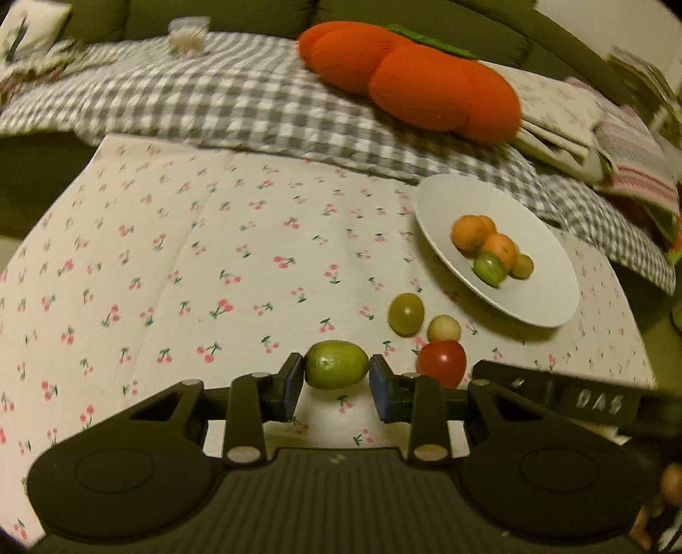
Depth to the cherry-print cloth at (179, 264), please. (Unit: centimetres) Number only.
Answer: 23.3
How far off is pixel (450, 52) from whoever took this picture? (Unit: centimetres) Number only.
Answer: 34.7
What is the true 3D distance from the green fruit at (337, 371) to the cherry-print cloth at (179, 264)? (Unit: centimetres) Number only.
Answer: 16.2
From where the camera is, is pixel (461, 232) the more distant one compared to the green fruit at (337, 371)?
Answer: yep
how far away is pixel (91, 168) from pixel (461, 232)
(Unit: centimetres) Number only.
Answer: 42.3
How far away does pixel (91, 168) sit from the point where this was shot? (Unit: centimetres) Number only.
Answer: 27.5
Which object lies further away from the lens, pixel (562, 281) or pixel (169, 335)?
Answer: pixel (562, 281)
